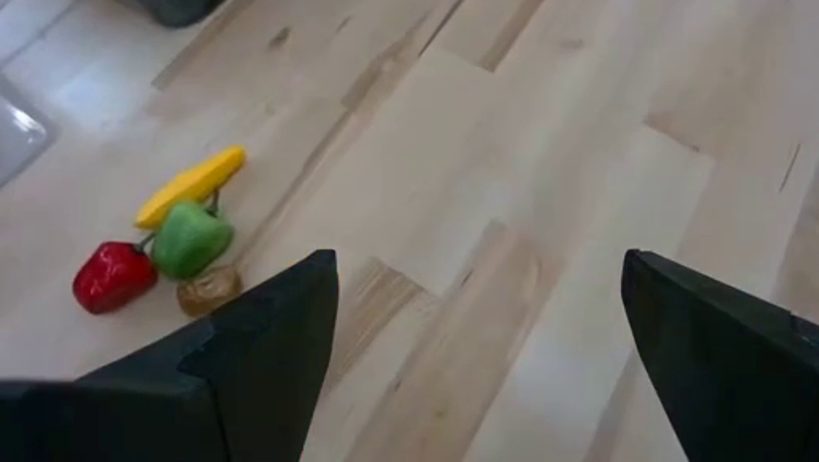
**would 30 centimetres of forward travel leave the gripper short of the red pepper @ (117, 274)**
no

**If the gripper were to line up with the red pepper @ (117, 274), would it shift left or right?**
left

